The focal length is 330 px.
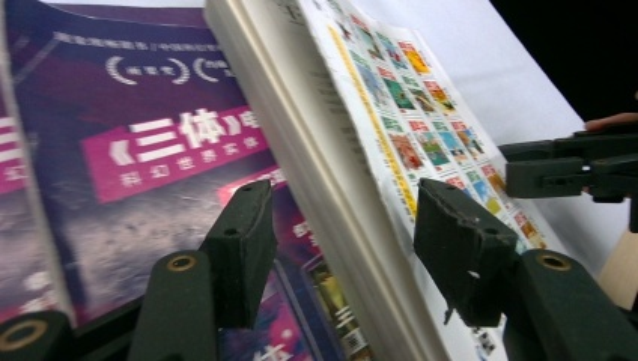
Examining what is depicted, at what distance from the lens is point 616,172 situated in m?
0.182

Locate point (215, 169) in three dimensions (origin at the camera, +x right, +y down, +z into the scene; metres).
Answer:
(-0.048, -0.005, 0.152)

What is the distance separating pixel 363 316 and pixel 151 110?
13.4cm

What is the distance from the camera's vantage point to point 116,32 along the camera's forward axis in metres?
0.159

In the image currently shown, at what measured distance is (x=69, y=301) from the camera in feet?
0.350

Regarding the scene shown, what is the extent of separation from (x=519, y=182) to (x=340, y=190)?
0.131 m

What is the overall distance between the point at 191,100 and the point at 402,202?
0.373ft

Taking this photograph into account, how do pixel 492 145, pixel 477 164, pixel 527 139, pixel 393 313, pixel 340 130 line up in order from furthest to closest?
1. pixel 527 139
2. pixel 492 145
3. pixel 477 164
4. pixel 340 130
5. pixel 393 313

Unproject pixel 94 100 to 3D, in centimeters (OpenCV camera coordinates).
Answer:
(-9.7, -3.5, 13.9)

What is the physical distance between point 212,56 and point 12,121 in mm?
94

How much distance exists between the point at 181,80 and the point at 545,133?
375 mm

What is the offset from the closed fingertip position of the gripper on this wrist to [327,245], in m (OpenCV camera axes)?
(-0.006, 0.023, 0.039)

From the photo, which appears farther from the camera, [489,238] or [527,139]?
[527,139]

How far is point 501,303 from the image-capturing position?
2.88 inches

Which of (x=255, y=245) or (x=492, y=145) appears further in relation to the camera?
(x=492, y=145)

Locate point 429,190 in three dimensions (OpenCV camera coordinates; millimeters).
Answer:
(34, 3, 99)

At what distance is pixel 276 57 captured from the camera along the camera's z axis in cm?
15.9

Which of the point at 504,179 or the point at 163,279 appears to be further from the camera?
the point at 504,179

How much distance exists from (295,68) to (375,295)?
0.114m

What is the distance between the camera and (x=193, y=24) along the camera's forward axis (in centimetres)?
18.5

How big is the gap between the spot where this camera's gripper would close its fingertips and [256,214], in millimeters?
41

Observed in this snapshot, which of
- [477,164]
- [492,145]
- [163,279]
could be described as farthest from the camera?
[492,145]

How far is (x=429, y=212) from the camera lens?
9.6 cm

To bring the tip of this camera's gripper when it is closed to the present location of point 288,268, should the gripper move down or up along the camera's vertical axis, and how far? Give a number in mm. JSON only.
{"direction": "down", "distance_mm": 32}

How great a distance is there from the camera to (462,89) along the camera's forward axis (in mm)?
311

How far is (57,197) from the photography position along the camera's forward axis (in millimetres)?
118

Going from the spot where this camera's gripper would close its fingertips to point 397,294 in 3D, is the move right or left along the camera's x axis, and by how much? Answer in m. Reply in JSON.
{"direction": "right", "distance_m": 0.022}
